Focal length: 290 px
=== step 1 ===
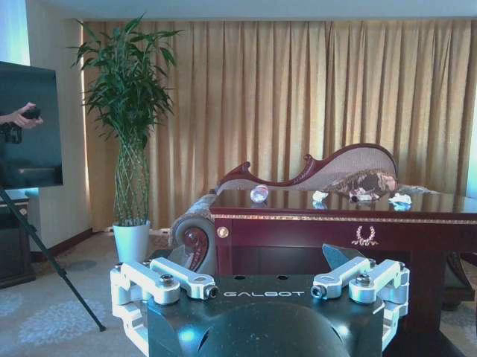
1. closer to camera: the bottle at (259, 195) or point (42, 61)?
It's the bottle at (259, 195).
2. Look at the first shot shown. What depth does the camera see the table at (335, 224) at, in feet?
3.7 feet, roughly.
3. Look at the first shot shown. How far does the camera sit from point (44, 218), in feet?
About 8.7 feet from the camera.
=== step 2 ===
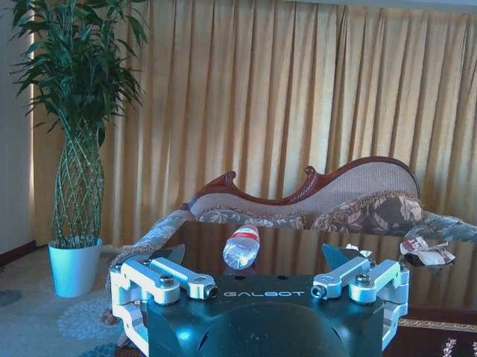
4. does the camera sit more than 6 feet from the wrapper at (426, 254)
no
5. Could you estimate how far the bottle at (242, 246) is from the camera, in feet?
The bottle at (242, 246) sits about 2.0 feet away.
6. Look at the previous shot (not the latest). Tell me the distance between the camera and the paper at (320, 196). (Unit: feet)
Roughly 4.1 feet.
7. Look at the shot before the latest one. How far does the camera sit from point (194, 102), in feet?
10.6 feet or so.
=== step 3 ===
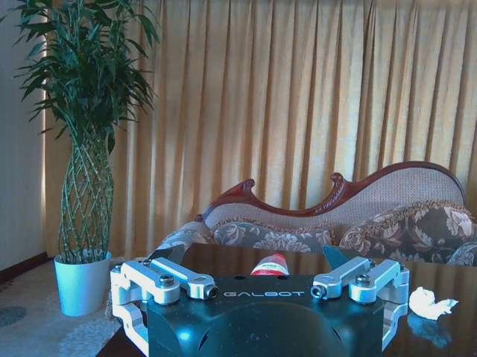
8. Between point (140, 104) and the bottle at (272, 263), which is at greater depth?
Point (140, 104) is the farther one.
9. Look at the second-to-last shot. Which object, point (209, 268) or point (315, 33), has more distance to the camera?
Looks like point (315, 33).
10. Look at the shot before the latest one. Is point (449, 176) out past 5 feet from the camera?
yes
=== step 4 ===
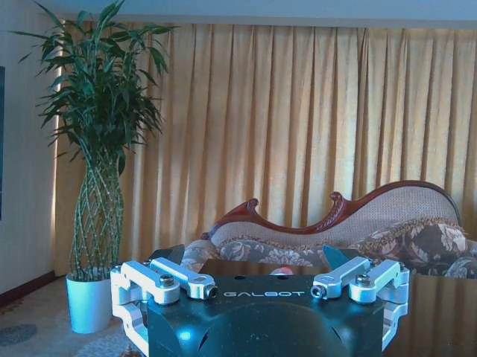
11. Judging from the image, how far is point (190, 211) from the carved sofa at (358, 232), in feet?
Straight line: 4.6 feet.
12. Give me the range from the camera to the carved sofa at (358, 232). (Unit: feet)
Looks like 6.2 feet.
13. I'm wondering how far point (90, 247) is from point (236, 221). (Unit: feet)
They're about 3.3 feet apart.
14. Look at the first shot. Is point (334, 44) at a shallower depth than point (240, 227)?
no
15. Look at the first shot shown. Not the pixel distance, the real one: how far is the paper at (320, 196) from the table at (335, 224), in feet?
The distance is about 0.6 feet.
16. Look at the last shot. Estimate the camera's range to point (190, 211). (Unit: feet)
The camera is 8.6 feet from point (190, 211).
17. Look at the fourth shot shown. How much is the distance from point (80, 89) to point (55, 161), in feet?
It's about 3.8 feet.
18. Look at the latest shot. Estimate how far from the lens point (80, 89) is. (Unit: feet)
5.8 feet, roughly.
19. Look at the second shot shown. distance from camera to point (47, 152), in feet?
The camera is 8.6 feet from point (47, 152).
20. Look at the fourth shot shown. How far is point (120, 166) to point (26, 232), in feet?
Best guess: 3.3 feet.
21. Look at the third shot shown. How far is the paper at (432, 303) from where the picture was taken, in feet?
About 1.5 feet from the camera.
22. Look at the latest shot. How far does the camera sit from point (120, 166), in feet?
Its depth is about 7.0 feet.
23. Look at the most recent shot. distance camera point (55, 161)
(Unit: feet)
Looks like 8.6 feet.
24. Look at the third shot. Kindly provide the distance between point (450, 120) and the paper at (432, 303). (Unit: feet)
~8.0 feet
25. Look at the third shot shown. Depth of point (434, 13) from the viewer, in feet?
Looks like 7.6 feet.
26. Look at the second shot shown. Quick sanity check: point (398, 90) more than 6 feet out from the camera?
yes
